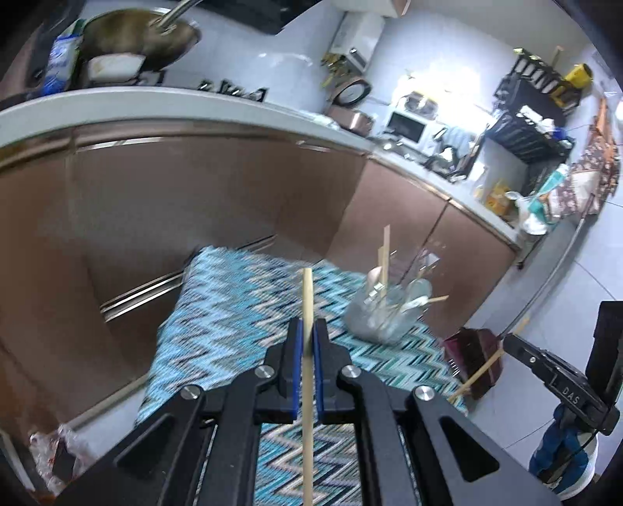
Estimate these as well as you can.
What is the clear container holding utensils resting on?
A blue and white zigzag-patterned cloth

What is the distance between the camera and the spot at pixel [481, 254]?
Around 36.8 inches

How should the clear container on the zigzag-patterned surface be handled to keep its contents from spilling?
Grip it gently around its sides and keep it upright.

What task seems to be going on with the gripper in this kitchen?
Sorting chopsticks and utensils into a container

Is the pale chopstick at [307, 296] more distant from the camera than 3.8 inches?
Yes

